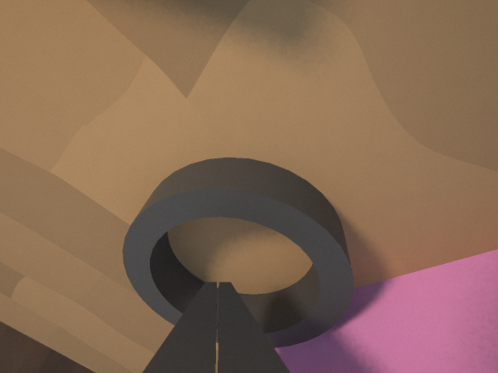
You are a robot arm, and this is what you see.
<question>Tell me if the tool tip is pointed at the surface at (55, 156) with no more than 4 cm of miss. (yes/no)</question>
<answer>no</answer>
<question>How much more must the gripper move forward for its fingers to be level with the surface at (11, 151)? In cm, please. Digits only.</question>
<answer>4.3</answer>
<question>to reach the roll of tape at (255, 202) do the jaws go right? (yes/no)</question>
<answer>yes</answer>
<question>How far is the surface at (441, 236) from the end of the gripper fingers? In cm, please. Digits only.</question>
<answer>9.8</answer>
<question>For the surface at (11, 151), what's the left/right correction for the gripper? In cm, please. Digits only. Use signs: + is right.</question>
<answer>-10.1</answer>
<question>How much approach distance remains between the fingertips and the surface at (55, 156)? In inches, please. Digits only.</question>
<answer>1.5</answer>
